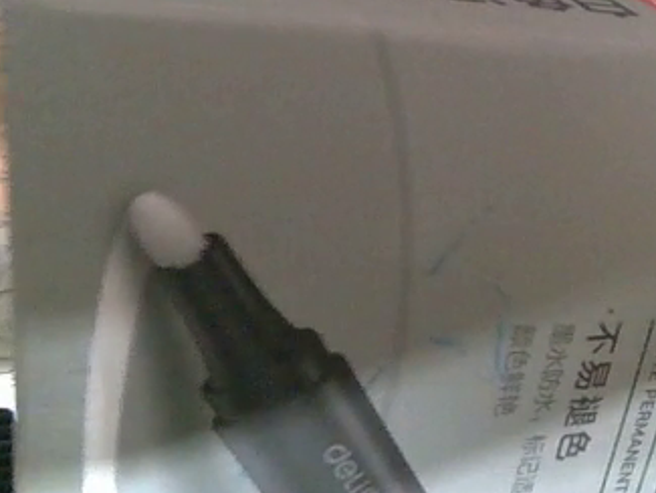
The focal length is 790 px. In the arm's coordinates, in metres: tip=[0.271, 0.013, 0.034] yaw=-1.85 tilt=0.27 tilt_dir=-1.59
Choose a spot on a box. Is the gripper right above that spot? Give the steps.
Box: at (436, 241)
Spot straight below the gripper: (411, 439)
Offset right in the image ≈ -0.001 m
Offset up in the image ≈ 0.033 m
Image right, in the arm's axes = (cos(yaw), sin(yaw)) = (cos(-1.85), sin(-1.85)) = (-0.276, -0.961)
Image up, in the arm's axes = (-sin(yaw), cos(yaw)) = (0.961, -0.276)
Move = offset right × image right + offset up × image up = -0.001 × (-0.276, -0.961) + 0.033 × (0.961, -0.276) = (0.032, -0.008) m
Target = tip + move = (0.271, 0.013) + (0.032, -0.008) = (0.303, 0.005) m
Length of the move = √(0.032² + (-0.008)²) = 0.033 m
Lined up (within 0.02 m)? 0.033 ≥ 0.02, so no
